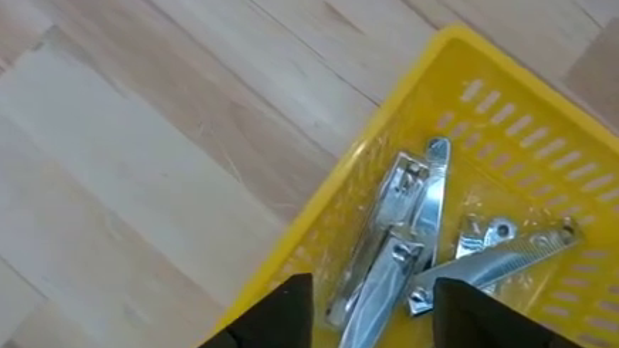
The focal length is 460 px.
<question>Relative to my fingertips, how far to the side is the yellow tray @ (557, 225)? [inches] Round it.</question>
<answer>Around 3in right.</answer>
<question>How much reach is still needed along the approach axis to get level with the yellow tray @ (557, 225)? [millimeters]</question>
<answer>Around 81mm to go.</answer>
